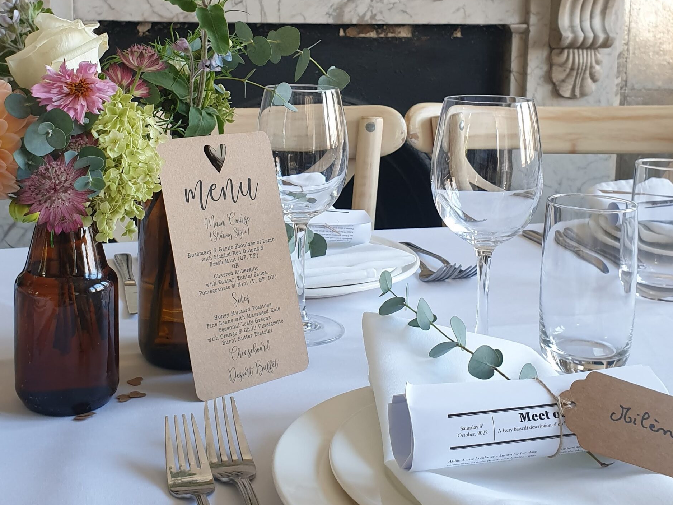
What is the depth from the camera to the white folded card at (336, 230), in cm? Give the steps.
Edges: (308, 226), (372, 223)
Actual size across the line of sight ≈ 7.2 cm
Size in the image = √((372 - 308)² + (226 - 223)²) = 64 px
Focal length ≈ 840 px
Distance = focal length · actual size / size in the image = 840 · 7.2 / 64 = 94.5 cm
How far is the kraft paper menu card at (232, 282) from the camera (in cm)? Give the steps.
Edges: (212, 135), (256, 385)
Actual size across the line of sight ≈ 19.2 cm
Size in the image = √((256 - 212)² + (385 - 135)²) = 254 px
Distance = focal length · actual size / size in the image = 840 · 19.2 / 254 = 63.5 cm
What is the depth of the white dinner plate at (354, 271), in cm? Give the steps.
Edges: (304, 285), (414, 252)
Actual size across the line of sight ≈ 11.3 cm
Size in the image = √((414 - 304)² + (285 - 252)²) = 115 px
Distance = focal length · actual size / size in the image = 840 · 11.3 / 115 = 82.5 cm
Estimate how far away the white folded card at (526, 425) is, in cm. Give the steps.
Edges: (388, 415), (666, 390)
Actual size across the line of sight ≈ 14.4 cm
Size in the image = √((666 - 388)² + (415 - 390)²) = 279 px
Distance = focal length · actual size / size in the image = 840 · 14.4 / 279 = 43.4 cm
